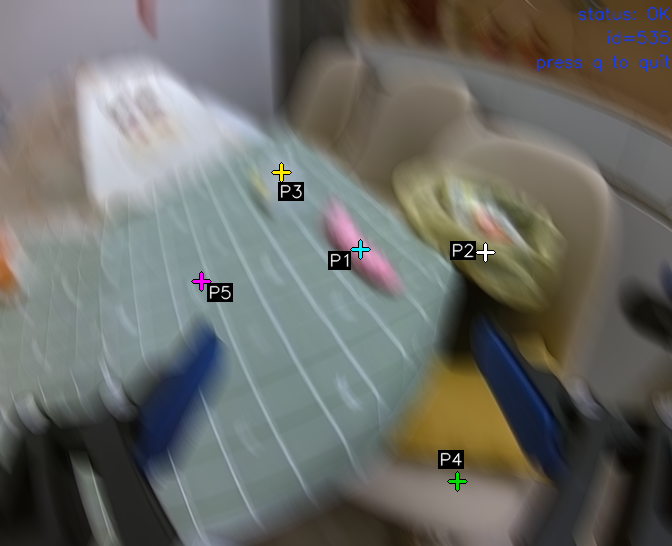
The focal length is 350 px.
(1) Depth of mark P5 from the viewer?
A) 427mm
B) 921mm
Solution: A) 427mm
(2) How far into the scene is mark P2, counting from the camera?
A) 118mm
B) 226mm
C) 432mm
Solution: C) 432mm
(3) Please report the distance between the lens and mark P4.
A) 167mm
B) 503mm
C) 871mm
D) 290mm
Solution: B) 503mm
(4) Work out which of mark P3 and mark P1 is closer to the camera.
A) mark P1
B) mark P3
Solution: A) mark P1
